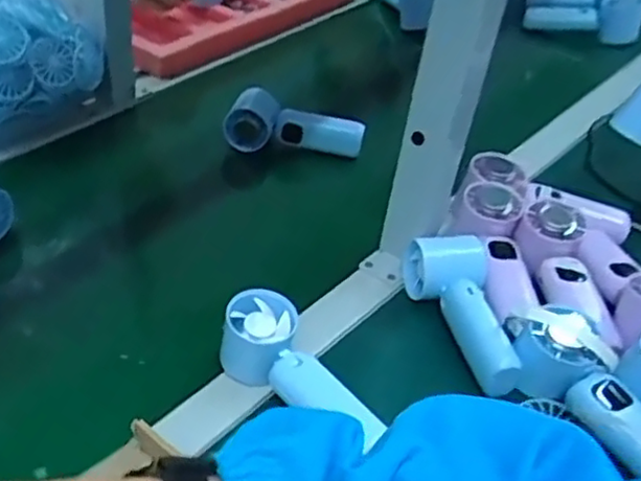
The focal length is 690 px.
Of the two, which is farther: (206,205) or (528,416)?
(206,205)

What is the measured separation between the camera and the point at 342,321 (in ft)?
2.114

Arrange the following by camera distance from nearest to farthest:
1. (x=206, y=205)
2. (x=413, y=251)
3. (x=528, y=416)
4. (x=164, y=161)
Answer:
(x=528, y=416)
(x=413, y=251)
(x=206, y=205)
(x=164, y=161)

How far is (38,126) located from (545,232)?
55.5 cm

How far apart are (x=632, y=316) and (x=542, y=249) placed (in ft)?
0.316

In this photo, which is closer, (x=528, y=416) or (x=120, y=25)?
(x=528, y=416)

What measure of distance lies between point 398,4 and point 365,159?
1.463 ft

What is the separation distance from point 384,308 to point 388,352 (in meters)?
0.044

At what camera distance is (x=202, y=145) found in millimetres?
1156

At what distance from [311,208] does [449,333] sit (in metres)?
0.349

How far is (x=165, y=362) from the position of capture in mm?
1012

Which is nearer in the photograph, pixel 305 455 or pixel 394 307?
pixel 305 455

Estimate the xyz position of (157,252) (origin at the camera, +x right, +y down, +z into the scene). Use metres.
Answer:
(-0.237, 0.018, 0.982)

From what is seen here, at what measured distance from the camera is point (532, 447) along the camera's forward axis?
1.124 feet

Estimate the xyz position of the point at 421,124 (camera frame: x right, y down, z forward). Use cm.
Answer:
(11.7, -13.8, 90.7)

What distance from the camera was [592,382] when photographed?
53.4 cm

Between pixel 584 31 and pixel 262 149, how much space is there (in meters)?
0.617

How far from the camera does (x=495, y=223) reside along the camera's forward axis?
2.202 feet

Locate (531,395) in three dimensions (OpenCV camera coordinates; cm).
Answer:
(15.9, 12.2, 56.1)

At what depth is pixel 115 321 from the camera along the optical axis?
989mm

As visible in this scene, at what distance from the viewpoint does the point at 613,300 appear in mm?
621

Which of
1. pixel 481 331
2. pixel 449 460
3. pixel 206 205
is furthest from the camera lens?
pixel 206 205

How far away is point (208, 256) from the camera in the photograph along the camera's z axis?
0.981 meters
